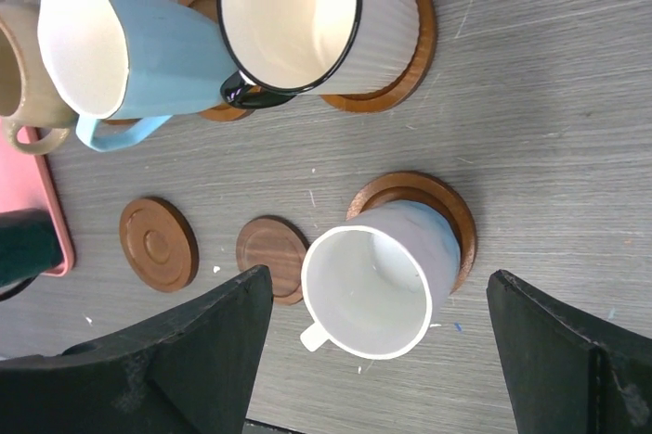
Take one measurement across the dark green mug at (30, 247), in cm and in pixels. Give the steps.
True span ≈ 9.3 cm
Edge pixels: (30, 210), (30, 283)
Span in pixels = 283 − 210 = 73 px
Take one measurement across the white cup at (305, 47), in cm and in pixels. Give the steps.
True span ≈ 11.7 cm
Edge pixels: (228, 47), (415, 47)
Span in pixels = 415 − 228 = 187 px
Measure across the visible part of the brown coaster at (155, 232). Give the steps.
True span ≈ 10.8 cm
Edge pixels: (136, 199), (181, 289)
Span in pixels = √((181 − 136)² + (289 − 199)²) = 101 px
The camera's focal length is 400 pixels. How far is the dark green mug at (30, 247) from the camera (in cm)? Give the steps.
Depth = focal length × true span / span in pixels = 400 × 9.3 / 73 = 51.0 cm
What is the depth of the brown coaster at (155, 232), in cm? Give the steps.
Depth = focal length × true span / span in pixels = 400 × 10.8 / 101 = 42.8 cm
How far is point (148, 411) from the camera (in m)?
0.071
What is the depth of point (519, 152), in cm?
27.8
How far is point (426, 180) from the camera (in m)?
0.301
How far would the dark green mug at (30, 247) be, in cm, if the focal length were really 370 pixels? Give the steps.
Depth = focal length × true span / span in pixels = 370 × 9.3 / 73 = 47.1 cm
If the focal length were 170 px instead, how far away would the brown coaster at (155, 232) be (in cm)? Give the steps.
Depth = focal length × true span / span in pixels = 170 × 10.8 / 101 = 18.2 cm
